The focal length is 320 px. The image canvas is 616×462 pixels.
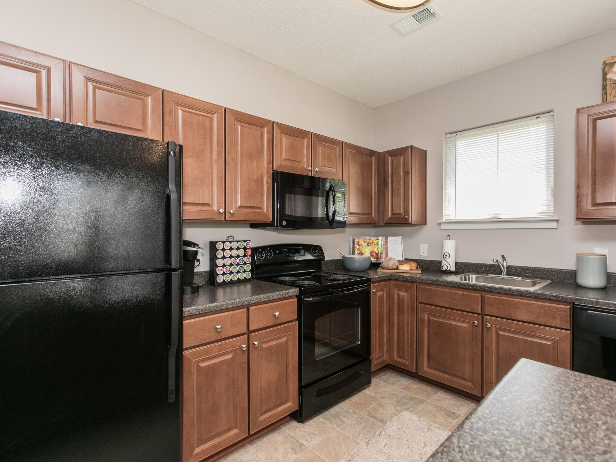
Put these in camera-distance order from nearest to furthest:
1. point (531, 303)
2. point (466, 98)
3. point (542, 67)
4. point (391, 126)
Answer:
point (531, 303) → point (542, 67) → point (466, 98) → point (391, 126)

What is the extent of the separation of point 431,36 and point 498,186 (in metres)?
1.38

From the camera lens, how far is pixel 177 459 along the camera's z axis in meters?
1.51

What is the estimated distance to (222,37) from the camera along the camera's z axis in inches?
94.5

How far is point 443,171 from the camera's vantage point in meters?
3.07

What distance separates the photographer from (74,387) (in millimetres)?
1250

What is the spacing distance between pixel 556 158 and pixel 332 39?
1968mm

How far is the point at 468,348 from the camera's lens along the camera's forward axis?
90.5 inches

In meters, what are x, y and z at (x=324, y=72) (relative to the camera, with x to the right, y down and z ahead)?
(0.16, -1.45, 2.90)

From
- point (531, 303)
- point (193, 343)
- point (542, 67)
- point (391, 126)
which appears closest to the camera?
point (193, 343)

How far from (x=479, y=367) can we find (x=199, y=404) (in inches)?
74.5

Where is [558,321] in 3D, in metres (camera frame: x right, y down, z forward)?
(1.53, 0.55, 1.89)

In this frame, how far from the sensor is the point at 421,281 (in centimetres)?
255

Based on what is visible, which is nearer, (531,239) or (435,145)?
(531,239)

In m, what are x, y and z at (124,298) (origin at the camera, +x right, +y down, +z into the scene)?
(-0.77, 0.28, 1.35)

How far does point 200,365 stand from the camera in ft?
5.47

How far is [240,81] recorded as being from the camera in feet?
8.45

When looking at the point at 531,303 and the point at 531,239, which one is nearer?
the point at 531,303

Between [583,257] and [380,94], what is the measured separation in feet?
7.64

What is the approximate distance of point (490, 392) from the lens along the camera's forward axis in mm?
716

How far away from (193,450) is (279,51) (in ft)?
9.08

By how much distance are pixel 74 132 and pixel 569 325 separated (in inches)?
107

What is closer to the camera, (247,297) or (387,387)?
(247,297)
